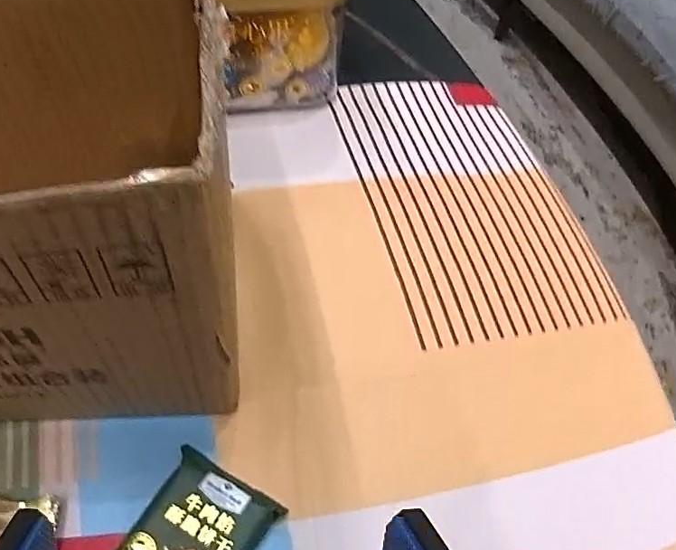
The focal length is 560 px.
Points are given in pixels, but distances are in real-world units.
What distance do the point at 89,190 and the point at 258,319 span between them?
0.167 metres

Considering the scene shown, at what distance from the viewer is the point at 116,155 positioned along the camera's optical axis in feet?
0.929

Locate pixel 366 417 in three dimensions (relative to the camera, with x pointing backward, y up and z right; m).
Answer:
(-0.251, -0.065, 0.014)

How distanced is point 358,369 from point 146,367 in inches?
4.31

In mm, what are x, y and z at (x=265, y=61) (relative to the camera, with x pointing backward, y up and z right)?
(-339, 139, -41)

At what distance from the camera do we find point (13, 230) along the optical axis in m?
0.118

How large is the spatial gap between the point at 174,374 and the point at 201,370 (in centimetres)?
1.1

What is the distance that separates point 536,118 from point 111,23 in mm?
1025

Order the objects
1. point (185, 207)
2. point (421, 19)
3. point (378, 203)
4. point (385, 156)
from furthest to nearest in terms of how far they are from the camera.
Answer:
point (421, 19)
point (385, 156)
point (378, 203)
point (185, 207)

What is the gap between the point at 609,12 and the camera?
0.801m

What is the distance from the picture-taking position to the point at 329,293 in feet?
0.948

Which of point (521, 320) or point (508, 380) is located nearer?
point (508, 380)

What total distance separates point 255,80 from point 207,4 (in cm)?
18.5

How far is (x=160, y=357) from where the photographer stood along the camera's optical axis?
18.5 cm

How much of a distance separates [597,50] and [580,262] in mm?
809

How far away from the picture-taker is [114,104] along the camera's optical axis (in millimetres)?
257

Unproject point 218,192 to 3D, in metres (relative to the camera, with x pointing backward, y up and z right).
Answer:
(-0.144, 0.022, -0.031)

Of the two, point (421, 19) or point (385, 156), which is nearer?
point (385, 156)

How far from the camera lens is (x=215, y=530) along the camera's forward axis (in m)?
0.201

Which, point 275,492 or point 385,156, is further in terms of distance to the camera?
point 385,156

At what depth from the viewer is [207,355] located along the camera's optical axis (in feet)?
0.620

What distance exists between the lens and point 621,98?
900 millimetres

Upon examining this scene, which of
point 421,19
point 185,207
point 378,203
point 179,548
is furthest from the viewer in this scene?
point 421,19
